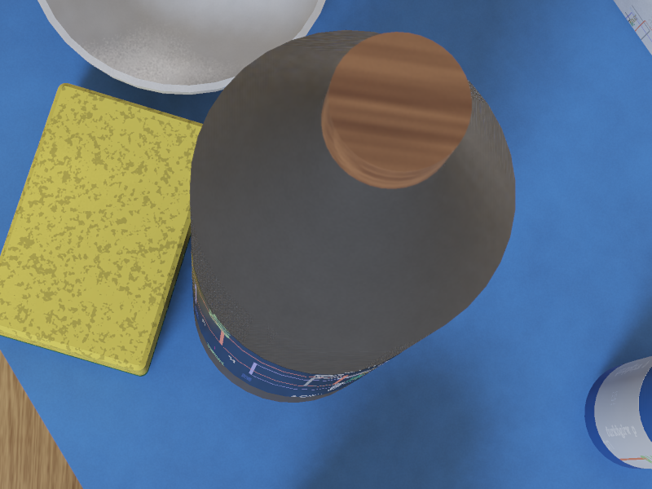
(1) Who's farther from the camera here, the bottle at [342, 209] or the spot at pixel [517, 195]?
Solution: spot at pixel [517, 195]
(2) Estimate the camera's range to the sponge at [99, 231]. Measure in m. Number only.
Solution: 0.529
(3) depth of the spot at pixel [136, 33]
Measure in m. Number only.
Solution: 0.577
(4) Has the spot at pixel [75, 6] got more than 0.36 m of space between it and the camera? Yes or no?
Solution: yes
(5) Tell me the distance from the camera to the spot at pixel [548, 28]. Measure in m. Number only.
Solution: 0.602
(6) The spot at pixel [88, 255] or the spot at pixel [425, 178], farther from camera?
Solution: spot at pixel [88, 255]
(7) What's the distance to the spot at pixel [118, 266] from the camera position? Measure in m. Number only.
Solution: 0.527
